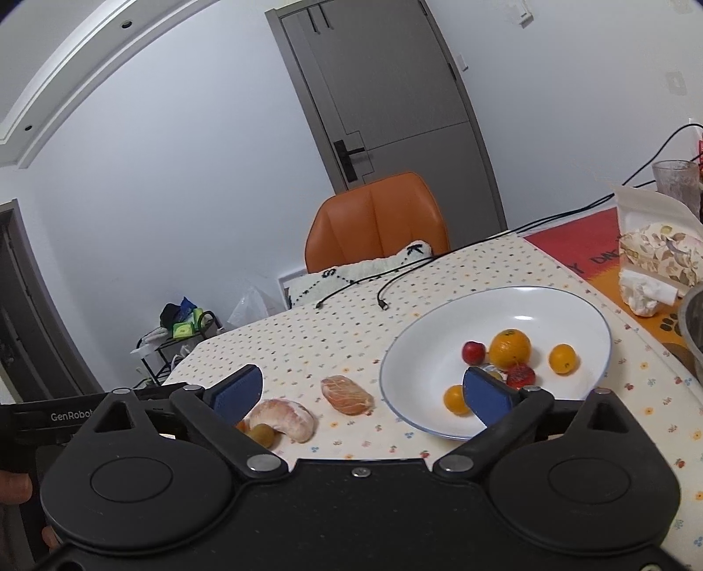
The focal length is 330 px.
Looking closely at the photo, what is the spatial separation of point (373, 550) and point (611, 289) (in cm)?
40.4

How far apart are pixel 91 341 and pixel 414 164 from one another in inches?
111.10

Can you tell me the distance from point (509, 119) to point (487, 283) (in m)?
1.166

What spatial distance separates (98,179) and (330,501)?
2.535 metres

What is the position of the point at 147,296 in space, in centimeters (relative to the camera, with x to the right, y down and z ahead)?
(-147.9, 4.1, 192.7)

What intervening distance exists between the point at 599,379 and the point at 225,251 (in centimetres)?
194.7

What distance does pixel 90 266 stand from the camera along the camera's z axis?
6.045 feet

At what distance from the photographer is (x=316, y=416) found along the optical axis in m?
0.320

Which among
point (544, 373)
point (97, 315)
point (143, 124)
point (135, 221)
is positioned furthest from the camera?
point (97, 315)

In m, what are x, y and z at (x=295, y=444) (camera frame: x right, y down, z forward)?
(-0.064, 0.147, 0.288)

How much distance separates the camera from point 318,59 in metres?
1.447

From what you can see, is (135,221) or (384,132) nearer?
(384,132)

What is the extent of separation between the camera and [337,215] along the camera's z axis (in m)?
1.047

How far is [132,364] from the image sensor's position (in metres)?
2.126

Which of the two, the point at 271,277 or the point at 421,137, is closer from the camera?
the point at 421,137

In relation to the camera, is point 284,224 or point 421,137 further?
point 284,224

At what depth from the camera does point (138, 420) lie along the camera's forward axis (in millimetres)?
63

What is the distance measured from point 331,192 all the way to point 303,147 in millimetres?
294

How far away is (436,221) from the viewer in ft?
2.774

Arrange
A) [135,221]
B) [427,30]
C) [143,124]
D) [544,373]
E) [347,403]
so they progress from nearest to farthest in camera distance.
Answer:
[544,373], [347,403], [427,30], [143,124], [135,221]

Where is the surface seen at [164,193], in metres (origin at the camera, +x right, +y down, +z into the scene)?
(-1.206, -0.595, 1.698)

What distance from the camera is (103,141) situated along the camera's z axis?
154.1cm

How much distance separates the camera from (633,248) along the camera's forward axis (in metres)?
0.287
